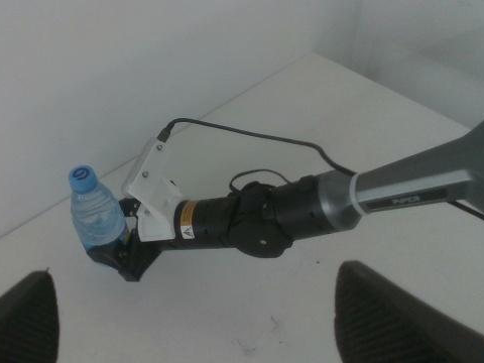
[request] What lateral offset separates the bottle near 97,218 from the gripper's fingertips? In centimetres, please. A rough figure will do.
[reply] Left 11cm.
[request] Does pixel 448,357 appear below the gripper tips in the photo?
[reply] Yes.
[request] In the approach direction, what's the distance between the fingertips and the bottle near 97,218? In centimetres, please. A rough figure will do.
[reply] Roughly 40cm.
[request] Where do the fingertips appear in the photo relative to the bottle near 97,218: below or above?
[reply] Below.
